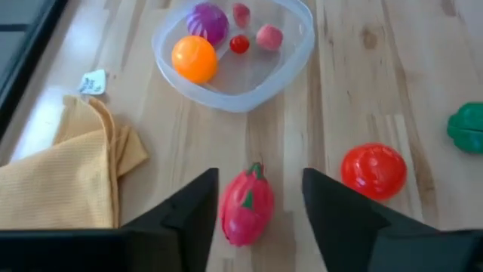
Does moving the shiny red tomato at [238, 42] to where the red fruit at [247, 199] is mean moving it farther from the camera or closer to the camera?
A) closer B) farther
A) closer
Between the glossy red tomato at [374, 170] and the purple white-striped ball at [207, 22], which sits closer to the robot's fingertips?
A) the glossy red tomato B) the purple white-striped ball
A) the glossy red tomato
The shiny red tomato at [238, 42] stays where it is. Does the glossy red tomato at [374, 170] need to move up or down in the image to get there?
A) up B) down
A) up
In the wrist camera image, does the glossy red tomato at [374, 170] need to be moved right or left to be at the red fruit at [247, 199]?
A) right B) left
B) left
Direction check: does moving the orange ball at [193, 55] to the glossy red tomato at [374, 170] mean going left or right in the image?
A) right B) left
A) right
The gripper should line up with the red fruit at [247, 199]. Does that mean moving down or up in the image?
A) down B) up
A) down
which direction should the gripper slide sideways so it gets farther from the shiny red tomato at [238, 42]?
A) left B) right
B) right
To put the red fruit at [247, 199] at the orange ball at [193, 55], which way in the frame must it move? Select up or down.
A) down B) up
B) up
